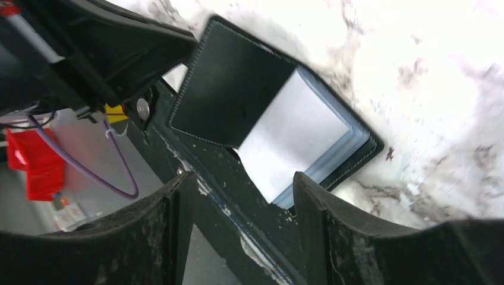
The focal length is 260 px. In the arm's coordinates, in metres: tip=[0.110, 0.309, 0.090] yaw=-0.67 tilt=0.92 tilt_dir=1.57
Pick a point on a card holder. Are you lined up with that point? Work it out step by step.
Card holder: pixel (240, 70)
Where the gripper would land if lowered straight down: (295, 156)
Offset right in the image ≈ -0.033 m
Offset up in the image ≈ 0.063 m
Image right, in the arm's axes = (cos(yaw), sin(yaw)) = (cos(-0.67), sin(-0.67)) = (0.784, -0.621)
Image up, in the arm's axes = (-sin(yaw), cos(yaw)) = (0.621, 0.784)
Move = offset right · image right + offset up · image up = -0.033 · (0.784, -0.621) + 0.063 · (0.621, 0.784) = (0.013, 0.070) m
Target = tip + move = (0.110, 0.309) + (0.013, 0.070) = (0.123, 0.379) m
Length of the move = √(0.013² + 0.070²) = 0.071 m
Lined up (within 0.02 m)? 0.071 ≥ 0.02, so no
